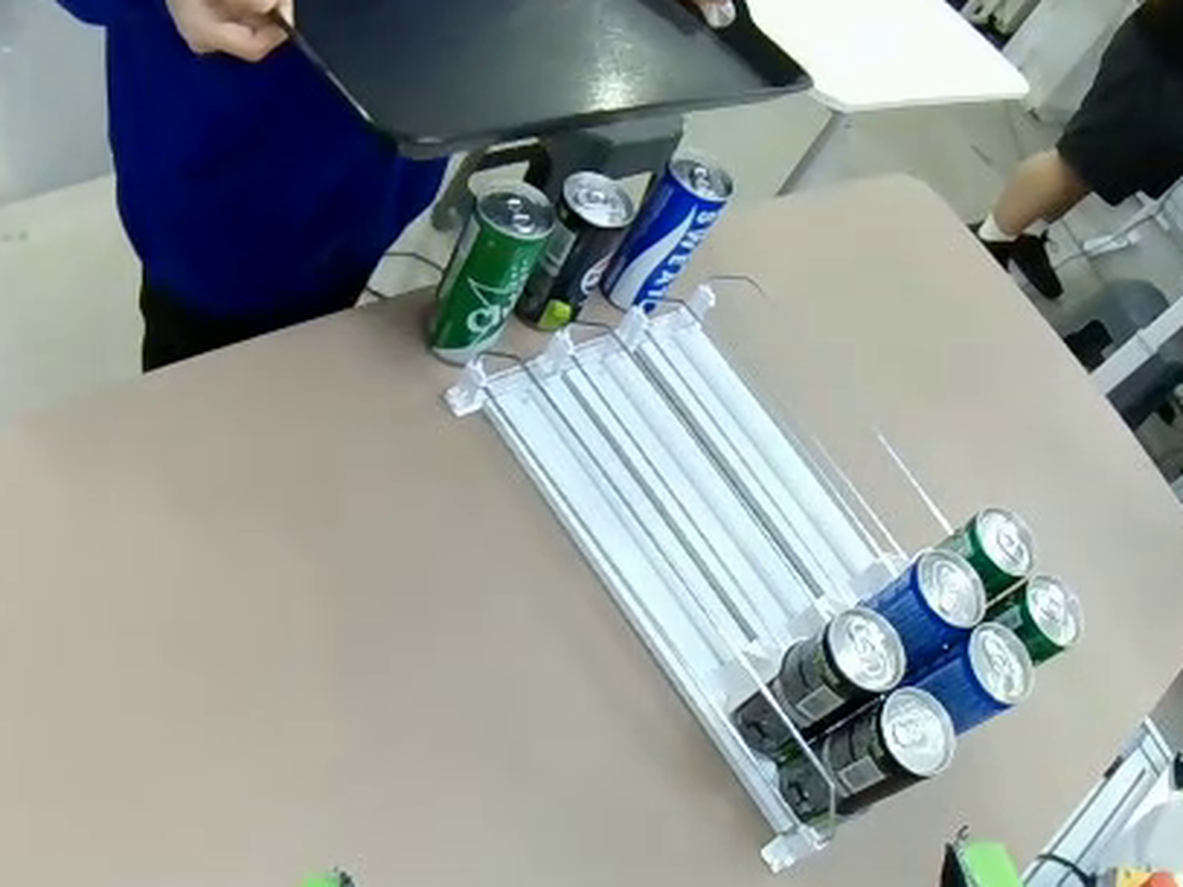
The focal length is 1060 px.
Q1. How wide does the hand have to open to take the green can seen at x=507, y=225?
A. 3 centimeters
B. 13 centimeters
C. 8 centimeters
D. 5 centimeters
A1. D

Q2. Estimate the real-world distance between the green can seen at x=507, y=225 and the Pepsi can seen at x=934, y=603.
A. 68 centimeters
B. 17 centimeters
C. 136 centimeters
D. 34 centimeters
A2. D

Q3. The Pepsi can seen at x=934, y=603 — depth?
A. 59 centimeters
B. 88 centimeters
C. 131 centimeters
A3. A

